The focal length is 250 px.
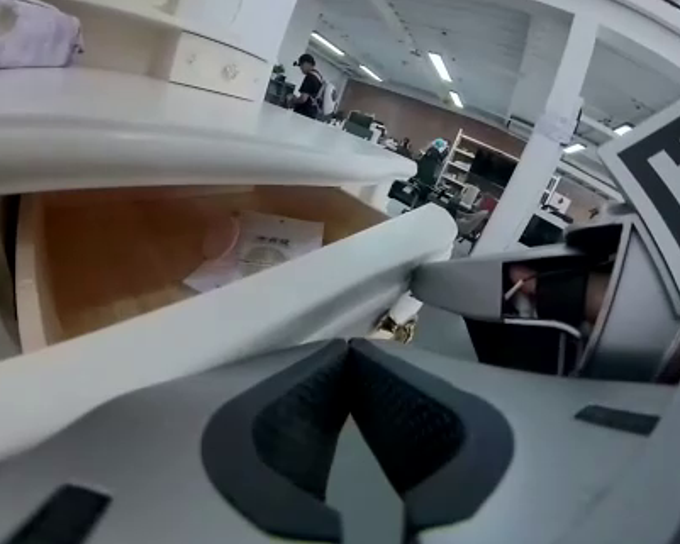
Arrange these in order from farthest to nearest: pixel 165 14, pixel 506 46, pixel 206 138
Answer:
pixel 506 46 → pixel 165 14 → pixel 206 138

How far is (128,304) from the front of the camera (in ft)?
0.524

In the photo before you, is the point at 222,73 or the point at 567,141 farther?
the point at 567,141

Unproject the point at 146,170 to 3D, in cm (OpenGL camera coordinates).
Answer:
(-8.8, 4.1, -9.4)

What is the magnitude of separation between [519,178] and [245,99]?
2018 mm

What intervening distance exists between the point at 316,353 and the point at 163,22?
1.347 feet

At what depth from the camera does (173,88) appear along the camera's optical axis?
0.228 meters

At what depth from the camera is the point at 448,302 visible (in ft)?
0.421

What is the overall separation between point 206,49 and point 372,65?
494.3 centimetres

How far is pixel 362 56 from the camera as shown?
3594 mm

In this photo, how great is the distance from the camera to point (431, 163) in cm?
306.9

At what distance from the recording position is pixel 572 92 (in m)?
1.139

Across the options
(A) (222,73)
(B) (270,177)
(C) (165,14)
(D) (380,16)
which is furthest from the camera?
(D) (380,16)

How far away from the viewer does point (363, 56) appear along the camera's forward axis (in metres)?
3.593

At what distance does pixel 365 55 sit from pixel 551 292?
17.312 ft

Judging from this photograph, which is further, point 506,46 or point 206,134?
point 506,46

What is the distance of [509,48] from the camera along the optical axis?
2028 mm

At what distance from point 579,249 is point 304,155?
0.162 m

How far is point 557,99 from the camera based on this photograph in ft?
4.008

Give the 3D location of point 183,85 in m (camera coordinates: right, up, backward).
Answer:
(-0.238, 0.259, -0.276)

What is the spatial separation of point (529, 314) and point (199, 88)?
45.8 centimetres

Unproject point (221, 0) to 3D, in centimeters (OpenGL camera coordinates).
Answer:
(-18.6, 38.1, -22.0)
